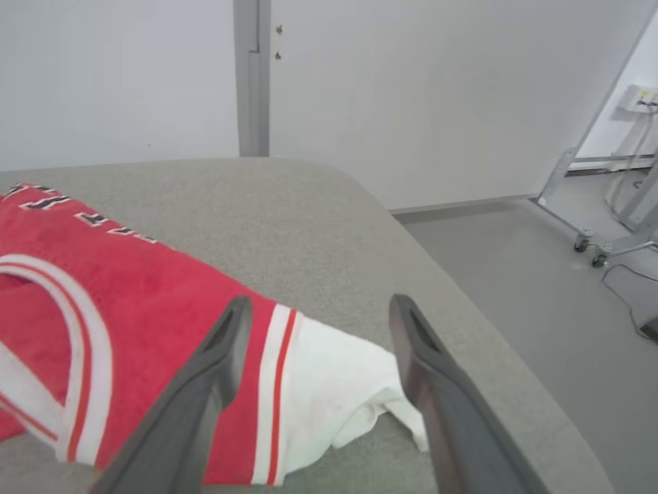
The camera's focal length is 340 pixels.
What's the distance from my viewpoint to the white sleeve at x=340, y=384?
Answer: 171 millimeters.
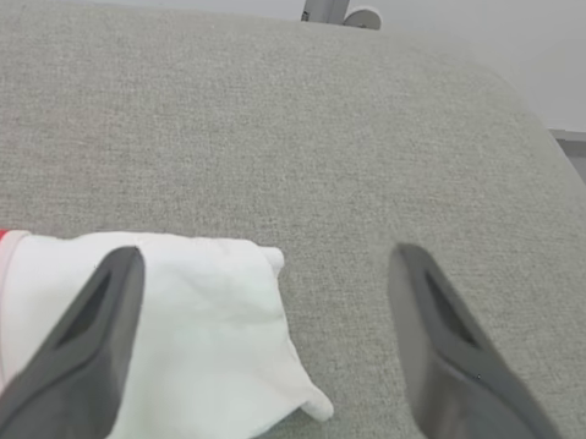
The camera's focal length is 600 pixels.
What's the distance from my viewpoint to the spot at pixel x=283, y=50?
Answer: 373 millimeters.
